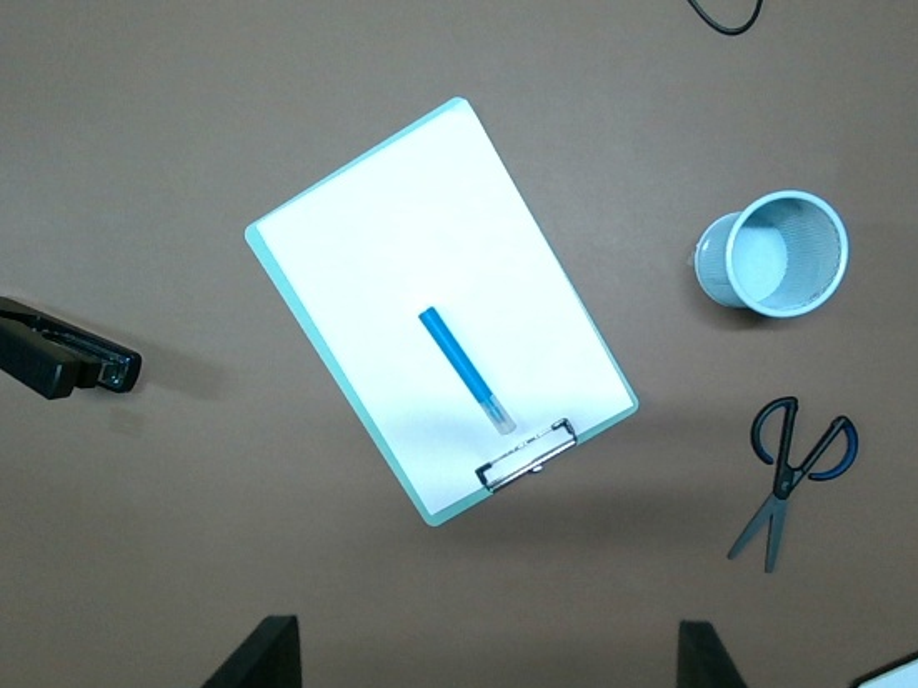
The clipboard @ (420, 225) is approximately 22.0cm in width.
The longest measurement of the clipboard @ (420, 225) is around 30.9cm.
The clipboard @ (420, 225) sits 55.3cm from the camera.
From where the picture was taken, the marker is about 55.3cm away.
